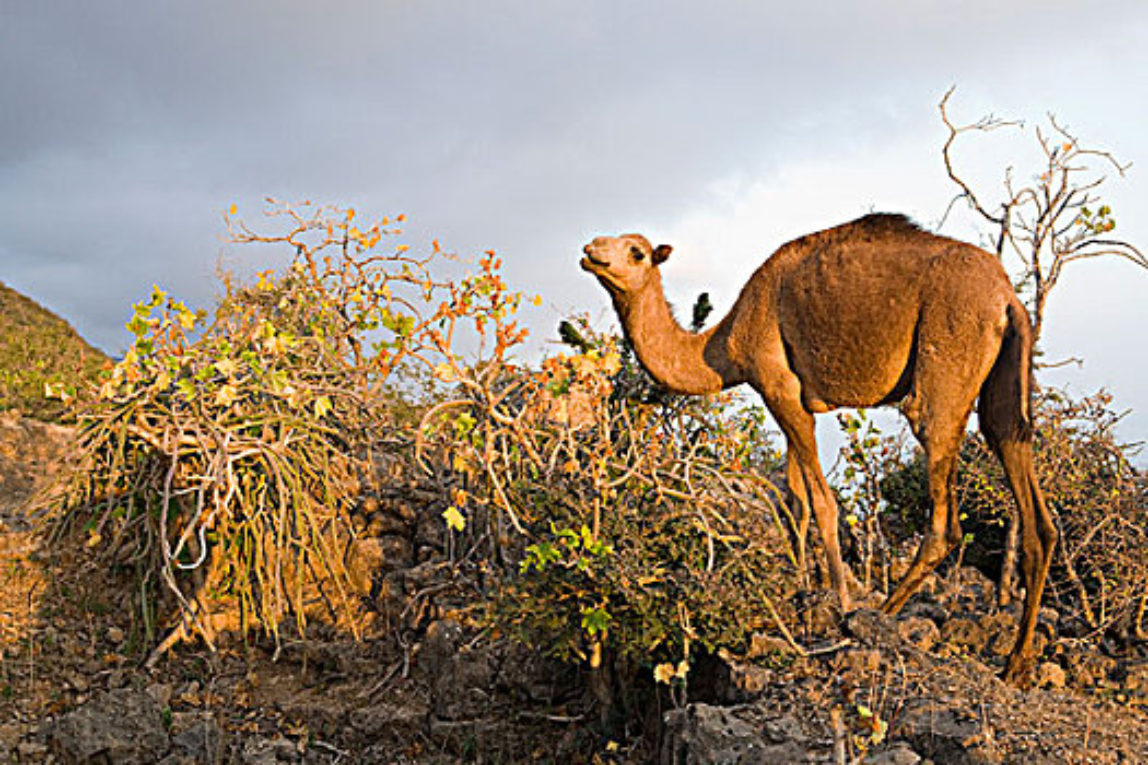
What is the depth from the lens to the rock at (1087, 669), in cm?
655.1
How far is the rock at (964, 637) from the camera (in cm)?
659.0
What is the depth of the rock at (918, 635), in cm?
589.5
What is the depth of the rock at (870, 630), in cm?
516.0
